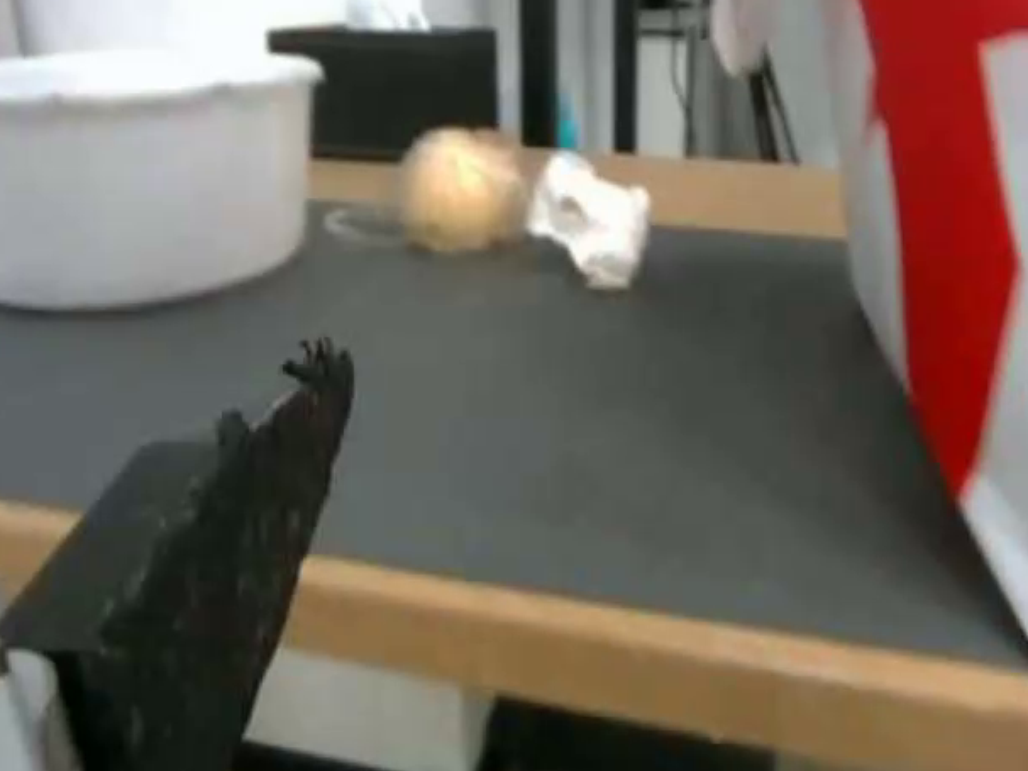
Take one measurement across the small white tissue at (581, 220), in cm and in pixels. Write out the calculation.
Real span ≈ 7.4 cm
Opposite edges: (532, 196), (643, 250)
Span in the image = √((643 - 532)² + (250 - 196)²) = 123 px
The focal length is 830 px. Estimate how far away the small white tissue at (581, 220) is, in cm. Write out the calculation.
Distance = focal length × real span / span in the image = 830 × 7.4 / 123 = 49.9 cm
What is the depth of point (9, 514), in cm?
30.3
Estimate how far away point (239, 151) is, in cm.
46.3
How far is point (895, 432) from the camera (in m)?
0.35
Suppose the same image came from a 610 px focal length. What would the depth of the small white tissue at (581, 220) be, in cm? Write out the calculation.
Distance = focal length × real span / span in the image = 610 × 7.4 / 123 = 36.7 cm
